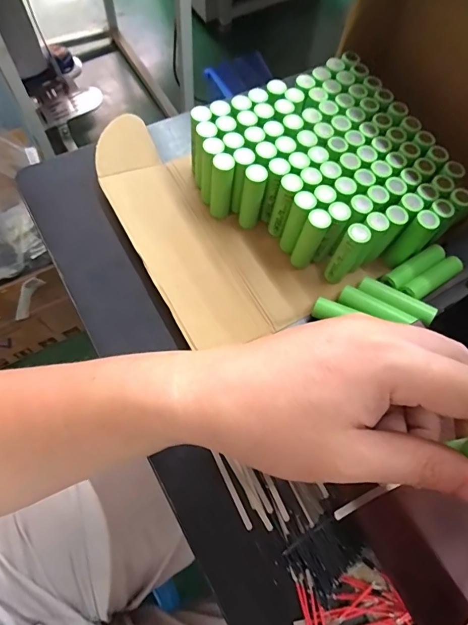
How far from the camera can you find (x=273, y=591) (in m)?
0.26

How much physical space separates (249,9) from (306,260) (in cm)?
159.5

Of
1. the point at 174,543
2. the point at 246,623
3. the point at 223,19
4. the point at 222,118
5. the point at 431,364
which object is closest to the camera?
the point at 431,364

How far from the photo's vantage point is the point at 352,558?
0.887 ft

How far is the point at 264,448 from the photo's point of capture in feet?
0.57

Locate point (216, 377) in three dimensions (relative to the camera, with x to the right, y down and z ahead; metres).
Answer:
(-0.008, 0.030, 0.184)

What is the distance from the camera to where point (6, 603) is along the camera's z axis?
0.35 metres

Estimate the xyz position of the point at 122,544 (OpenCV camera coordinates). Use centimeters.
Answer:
(-10.4, 21.7, 37.1)

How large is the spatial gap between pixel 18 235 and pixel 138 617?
0.91 metres

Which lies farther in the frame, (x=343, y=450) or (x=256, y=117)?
(x=256, y=117)

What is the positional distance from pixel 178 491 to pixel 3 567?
207 mm

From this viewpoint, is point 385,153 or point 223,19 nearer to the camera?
point 385,153

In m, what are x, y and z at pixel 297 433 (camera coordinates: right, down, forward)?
(0.027, 0.051, 0.168)

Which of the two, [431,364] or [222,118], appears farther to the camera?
[222,118]

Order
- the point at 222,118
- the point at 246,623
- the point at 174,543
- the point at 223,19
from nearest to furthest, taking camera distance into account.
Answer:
the point at 246,623 < the point at 222,118 < the point at 174,543 < the point at 223,19

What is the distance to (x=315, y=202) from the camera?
31.5 centimetres

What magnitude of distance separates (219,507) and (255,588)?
54 millimetres

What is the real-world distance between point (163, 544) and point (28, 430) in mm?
237

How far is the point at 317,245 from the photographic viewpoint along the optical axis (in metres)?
0.34

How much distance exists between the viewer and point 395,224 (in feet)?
1.03

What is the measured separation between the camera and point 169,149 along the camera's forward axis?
0.41 m

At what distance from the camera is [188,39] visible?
99.4 centimetres

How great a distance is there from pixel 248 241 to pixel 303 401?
9.19 inches
